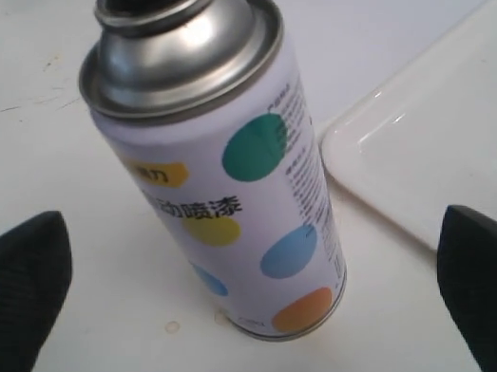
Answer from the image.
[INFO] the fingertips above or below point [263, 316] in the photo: above
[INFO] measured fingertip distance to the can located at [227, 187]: 2 centimeters
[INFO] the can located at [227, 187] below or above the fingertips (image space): above
